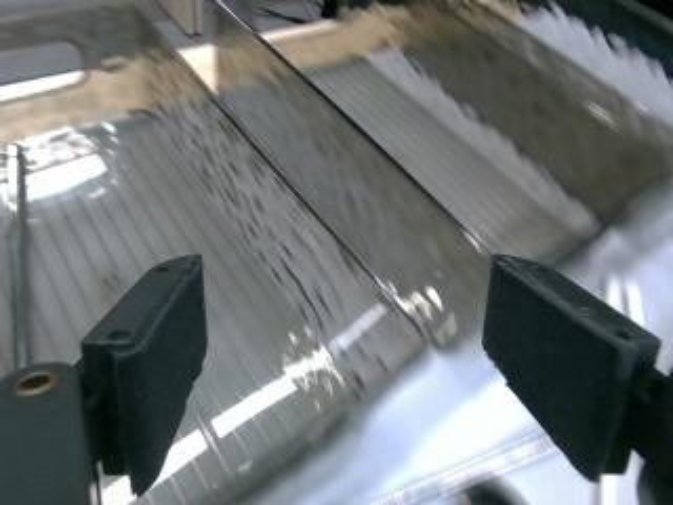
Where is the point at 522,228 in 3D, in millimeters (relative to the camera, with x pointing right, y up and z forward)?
(125, 16, 314)

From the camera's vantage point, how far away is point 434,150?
0.350m

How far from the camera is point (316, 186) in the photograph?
0.906ft

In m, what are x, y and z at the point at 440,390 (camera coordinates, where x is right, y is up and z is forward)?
(0.052, -0.069, 0.232)

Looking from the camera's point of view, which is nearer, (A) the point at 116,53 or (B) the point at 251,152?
(B) the point at 251,152

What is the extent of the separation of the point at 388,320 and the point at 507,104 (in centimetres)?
22.1

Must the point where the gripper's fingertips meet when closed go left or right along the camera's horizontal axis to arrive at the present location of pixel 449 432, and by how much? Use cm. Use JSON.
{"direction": "right", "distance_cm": 5.0}

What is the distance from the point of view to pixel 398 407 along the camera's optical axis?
0.222 meters

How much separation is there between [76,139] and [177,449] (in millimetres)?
210

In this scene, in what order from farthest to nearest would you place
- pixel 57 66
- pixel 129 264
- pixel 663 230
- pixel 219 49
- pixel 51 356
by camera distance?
pixel 663 230 → pixel 219 49 → pixel 57 66 → pixel 129 264 → pixel 51 356

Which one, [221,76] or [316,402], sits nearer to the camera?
[316,402]

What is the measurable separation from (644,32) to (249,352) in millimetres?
430

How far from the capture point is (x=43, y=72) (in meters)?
0.259

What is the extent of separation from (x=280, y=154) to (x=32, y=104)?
0.508 feet

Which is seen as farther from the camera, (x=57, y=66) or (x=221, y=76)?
(x=221, y=76)

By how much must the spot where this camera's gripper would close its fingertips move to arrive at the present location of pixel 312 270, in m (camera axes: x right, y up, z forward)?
(-0.014, -0.001, 0.094)

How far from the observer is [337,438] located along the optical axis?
206mm

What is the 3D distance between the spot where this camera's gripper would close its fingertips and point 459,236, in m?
0.098

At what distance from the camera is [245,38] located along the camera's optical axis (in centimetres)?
27.5

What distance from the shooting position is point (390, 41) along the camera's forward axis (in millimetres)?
390

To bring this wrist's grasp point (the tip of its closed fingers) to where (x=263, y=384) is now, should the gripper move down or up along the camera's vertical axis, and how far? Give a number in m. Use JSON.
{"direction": "down", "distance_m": 0.054}

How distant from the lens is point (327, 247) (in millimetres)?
190

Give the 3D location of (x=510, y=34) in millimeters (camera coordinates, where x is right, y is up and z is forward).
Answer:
(127, 160, 341)

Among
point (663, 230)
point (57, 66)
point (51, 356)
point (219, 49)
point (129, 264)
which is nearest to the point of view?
point (51, 356)

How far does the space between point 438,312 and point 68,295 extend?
18.5 centimetres

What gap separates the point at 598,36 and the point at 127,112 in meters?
0.419

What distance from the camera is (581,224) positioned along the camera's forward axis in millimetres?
314
